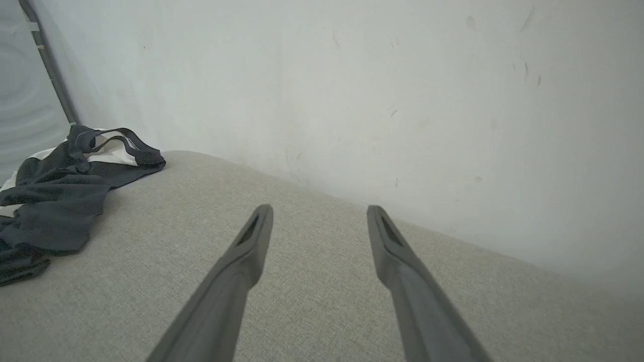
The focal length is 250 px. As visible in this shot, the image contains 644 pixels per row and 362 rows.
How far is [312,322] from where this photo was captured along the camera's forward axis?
20.4cm

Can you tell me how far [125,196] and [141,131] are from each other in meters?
0.740

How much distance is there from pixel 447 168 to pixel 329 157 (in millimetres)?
227

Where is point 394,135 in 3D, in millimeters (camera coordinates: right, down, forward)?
(131, -77, 429)

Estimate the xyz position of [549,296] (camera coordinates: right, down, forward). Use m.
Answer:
(0.237, 0.119, 0.243)

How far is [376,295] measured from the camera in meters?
0.230

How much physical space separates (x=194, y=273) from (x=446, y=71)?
1.325 ft

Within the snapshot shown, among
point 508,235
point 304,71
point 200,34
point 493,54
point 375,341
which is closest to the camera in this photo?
point 375,341

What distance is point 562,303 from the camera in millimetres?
235

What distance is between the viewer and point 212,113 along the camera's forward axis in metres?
0.679

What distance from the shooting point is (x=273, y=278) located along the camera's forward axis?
0.241m

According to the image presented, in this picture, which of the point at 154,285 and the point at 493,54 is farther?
the point at 493,54

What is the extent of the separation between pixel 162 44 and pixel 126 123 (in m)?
0.518

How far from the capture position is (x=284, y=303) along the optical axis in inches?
8.57

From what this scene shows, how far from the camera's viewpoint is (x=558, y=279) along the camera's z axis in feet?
0.880

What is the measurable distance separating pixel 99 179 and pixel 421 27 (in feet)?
1.707

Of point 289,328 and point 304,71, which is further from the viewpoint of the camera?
point 304,71

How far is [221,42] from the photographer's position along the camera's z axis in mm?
552

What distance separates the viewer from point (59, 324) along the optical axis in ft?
0.642

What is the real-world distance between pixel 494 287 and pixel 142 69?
1.009m

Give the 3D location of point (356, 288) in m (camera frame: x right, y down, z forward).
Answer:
(0.037, 0.104, 0.236)

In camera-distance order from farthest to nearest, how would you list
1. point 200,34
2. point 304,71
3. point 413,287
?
1. point 200,34
2. point 304,71
3. point 413,287

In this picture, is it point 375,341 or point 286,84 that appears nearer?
point 375,341
